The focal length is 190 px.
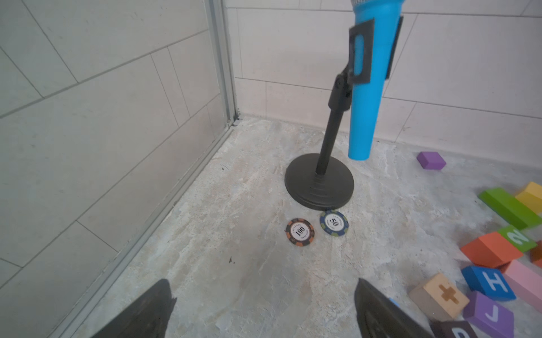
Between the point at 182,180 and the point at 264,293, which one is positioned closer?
the point at 264,293

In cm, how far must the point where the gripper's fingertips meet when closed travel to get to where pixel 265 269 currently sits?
15.2

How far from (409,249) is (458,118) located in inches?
10.68

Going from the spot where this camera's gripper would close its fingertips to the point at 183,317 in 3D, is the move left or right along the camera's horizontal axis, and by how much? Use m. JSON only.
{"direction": "left", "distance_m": 0.087}

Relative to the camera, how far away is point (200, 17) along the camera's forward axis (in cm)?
35.3

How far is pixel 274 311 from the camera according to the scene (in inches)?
8.17

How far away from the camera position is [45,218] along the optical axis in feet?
0.692

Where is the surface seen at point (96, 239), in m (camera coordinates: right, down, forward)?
(-0.236, 0.081, 0.268)

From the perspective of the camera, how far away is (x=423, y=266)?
23.3 centimetres

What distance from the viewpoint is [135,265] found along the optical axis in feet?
0.811

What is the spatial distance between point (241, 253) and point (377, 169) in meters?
0.274

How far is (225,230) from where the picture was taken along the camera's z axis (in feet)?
0.895

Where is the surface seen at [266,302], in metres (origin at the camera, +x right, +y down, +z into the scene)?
(0.004, 0.132, 0.213)

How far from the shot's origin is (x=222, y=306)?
21.2 cm

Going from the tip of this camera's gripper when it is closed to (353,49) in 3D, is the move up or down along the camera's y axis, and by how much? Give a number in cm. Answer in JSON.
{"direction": "up", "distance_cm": 15.6}

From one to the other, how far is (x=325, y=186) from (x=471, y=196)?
22.7cm

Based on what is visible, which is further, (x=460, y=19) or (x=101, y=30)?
(x=460, y=19)

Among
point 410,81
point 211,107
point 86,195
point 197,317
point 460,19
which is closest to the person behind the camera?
point 197,317

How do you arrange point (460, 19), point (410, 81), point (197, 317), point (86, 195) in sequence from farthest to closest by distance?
1. point (410, 81)
2. point (460, 19)
3. point (86, 195)
4. point (197, 317)

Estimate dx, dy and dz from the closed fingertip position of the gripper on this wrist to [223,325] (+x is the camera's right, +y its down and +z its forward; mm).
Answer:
(-41, 97, 105)

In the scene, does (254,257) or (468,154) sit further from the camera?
(468,154)

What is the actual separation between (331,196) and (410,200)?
0.126 meters

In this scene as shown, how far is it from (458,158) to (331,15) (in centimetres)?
33.7

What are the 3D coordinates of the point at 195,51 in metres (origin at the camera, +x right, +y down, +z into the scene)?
(-0.128, -0.227, 0.362)

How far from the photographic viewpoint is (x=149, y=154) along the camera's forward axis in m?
0.321

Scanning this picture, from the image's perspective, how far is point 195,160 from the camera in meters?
0.425

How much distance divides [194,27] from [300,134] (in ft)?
0.910
